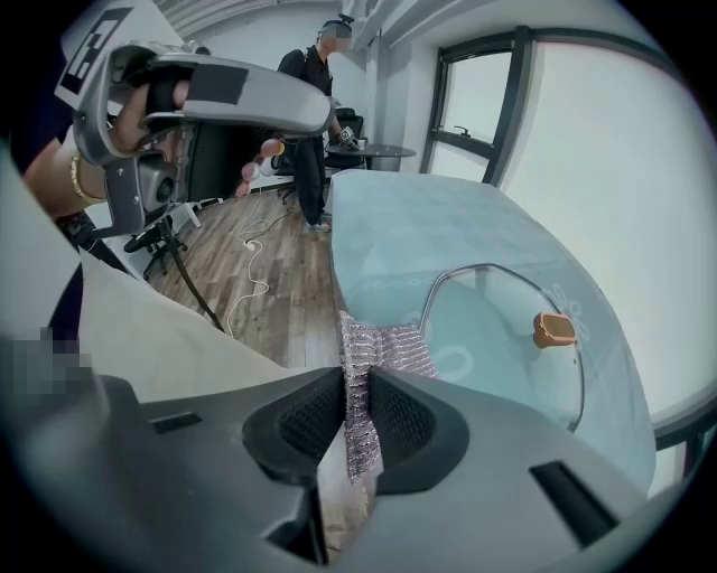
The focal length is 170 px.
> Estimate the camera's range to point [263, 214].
about 74.8 inches
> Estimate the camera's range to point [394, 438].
about 2.8 inches
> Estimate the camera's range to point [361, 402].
about 3.8 inches
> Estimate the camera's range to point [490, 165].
about 32.1 inches
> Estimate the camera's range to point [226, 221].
about 72.6 inches
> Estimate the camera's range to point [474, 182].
about 25.0 inches
